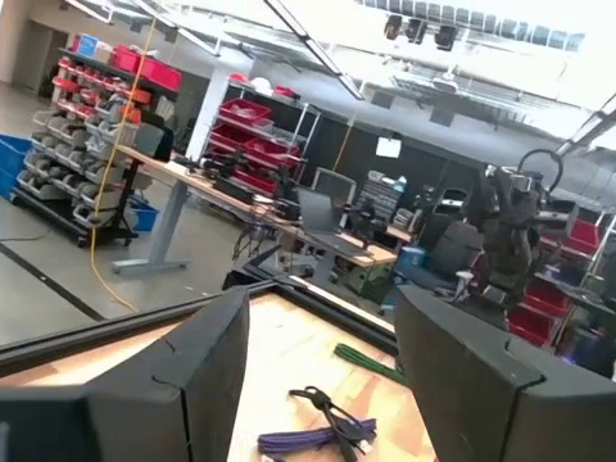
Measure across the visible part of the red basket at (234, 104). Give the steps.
True span ≈ 58.4 cm
Edge pixels: (222, 104), (264, 117)
Span in pixels = √((264 − 222)² + (117 − 104)²) = 44 px
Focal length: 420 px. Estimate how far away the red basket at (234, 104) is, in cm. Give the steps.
Distance from the camera = focal length × true span / span in pixels = 420 × 58.4 / 44 = 557.5 cm
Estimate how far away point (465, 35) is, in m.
4.228
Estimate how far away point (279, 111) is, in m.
5.361
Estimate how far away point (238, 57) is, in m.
5.605
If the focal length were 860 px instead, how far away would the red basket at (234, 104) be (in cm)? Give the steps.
Distance from the camera = focal length × true span / span in pixels = 860 × 58.4 / 44 = 1141.5 cm
